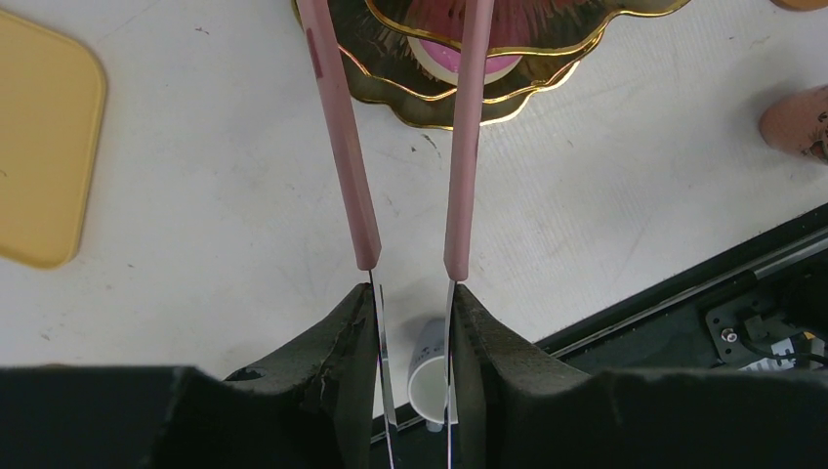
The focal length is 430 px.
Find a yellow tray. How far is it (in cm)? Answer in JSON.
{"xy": [53, 80], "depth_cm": 36.3}
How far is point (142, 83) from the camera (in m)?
0.368
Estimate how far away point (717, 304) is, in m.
0.421
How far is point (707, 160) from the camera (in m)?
0.383
